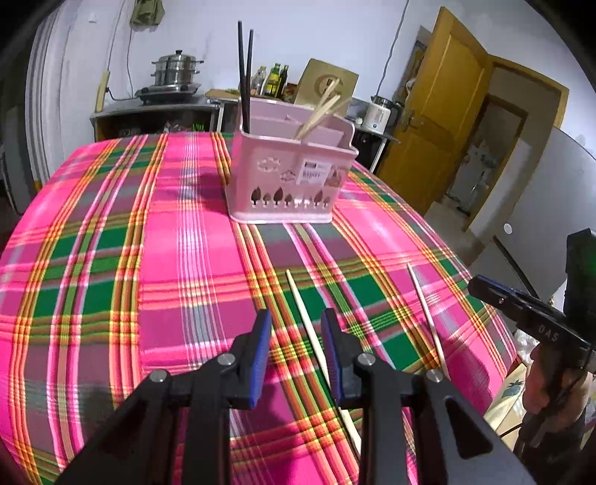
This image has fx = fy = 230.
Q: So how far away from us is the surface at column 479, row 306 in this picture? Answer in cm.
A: 28.4
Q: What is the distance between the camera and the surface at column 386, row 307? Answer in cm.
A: 23.5
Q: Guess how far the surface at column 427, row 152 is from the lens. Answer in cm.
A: 146.5
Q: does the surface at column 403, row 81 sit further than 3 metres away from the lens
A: no
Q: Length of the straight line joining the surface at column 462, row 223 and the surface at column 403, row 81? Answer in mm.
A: 2422
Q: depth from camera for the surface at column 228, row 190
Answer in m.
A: 0.300
